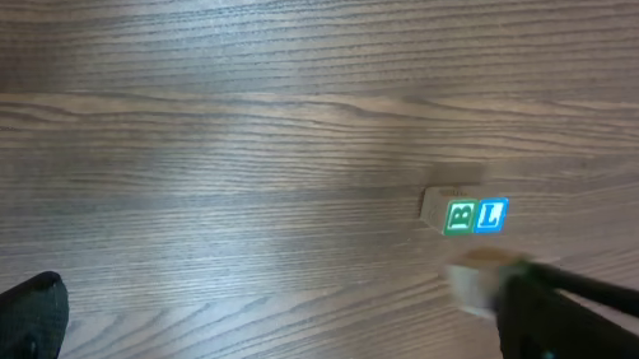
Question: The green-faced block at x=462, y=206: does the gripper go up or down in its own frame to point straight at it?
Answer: Down

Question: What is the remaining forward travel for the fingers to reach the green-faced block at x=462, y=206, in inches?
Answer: Approx. 8.0 inches

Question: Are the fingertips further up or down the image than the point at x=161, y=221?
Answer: Down

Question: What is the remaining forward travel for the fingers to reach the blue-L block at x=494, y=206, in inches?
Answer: Approx. 8.3 inches

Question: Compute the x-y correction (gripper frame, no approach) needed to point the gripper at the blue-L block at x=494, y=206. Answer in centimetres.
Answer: Right 17.8 centimetres and down 11.7 centimetres

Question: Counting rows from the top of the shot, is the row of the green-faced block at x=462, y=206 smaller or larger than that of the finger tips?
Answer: Smaller

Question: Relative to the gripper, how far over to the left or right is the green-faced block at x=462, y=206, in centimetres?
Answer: Right 14.8 centimetres

